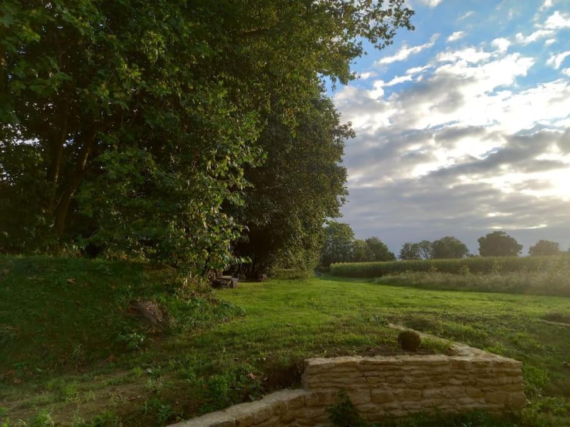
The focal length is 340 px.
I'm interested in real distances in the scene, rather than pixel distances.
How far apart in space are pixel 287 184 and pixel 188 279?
8.51m

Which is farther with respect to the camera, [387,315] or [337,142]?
[337,142]

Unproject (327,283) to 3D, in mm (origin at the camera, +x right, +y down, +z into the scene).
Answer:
(2665, 4390, 21172)

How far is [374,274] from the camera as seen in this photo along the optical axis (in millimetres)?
44469

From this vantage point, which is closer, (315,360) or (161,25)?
(315,360)

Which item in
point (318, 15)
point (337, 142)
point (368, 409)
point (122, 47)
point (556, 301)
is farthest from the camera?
point (337, 142)

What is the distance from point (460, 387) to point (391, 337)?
129 cm

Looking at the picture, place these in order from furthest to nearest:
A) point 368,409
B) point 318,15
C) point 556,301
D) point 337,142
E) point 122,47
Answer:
point 337,142 > point 556,301 > point 318,15 > point 122,47 > point 368,409

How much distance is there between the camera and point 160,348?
19.6 ft

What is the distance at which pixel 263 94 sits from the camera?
10.1 meters

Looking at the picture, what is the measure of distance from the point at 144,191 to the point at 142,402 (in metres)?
4.68

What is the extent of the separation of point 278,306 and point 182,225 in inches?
174

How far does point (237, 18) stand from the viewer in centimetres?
834

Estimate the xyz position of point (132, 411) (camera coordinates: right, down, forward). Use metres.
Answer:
(-1.78, 2.32, 3.95)

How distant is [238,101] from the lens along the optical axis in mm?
9773

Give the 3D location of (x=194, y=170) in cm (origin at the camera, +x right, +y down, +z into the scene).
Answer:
(-188, -89, 706)

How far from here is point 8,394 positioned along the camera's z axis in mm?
4516

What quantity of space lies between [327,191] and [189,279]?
34.3ft

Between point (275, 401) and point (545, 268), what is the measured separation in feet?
79.5

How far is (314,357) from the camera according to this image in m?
5.21

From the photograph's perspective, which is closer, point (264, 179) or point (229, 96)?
point (229, 96)

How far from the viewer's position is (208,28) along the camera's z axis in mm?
7746

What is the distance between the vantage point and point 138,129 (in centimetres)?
743
